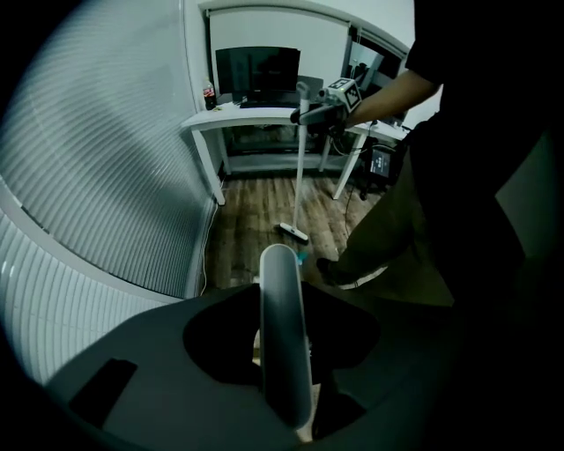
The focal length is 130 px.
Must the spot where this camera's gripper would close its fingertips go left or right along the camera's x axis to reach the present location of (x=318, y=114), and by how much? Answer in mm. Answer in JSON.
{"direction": "right", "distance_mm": 90}

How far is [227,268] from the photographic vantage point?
0.847 m

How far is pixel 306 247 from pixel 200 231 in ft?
2.629

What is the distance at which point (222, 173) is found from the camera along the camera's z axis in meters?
1.420

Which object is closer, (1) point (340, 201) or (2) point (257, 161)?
(1) point (340, 201)

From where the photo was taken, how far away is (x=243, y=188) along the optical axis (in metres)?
1.301

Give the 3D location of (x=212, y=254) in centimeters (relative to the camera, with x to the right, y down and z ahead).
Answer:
(-49.4, 22.8, 89.4)

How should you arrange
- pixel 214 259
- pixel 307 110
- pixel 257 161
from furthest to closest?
pixel 257 161 > pixel 214 259 > pixel 307 110

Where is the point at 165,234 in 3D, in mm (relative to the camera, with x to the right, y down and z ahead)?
(-570, 59, 535)

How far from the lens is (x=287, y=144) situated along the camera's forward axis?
67.32 inches

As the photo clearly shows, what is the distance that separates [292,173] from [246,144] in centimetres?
86.4

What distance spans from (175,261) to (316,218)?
1.074 meters

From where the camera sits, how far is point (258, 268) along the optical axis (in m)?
0.864

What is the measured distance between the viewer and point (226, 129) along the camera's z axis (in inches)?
56.45

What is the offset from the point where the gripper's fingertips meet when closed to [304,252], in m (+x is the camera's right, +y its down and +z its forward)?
(0.168, 0.163, 0.844)

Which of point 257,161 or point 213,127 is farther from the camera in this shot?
point 257,161

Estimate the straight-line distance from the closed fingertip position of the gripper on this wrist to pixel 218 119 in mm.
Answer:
864

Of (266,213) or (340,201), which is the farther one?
(340,201)

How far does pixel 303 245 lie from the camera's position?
0.987 m

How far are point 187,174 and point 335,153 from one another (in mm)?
1807

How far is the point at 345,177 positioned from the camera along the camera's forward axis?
1081 mm

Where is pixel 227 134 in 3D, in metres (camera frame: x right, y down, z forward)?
(-0.712, -1.200, 1.530)

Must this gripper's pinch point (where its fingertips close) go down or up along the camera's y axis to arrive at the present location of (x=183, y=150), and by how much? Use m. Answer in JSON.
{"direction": "up", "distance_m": 0.524}

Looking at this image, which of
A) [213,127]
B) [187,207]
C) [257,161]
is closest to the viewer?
[213,127]

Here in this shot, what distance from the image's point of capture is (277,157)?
4.892ft

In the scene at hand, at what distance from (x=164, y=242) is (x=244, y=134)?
1.994 m

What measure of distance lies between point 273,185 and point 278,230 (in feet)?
1.797
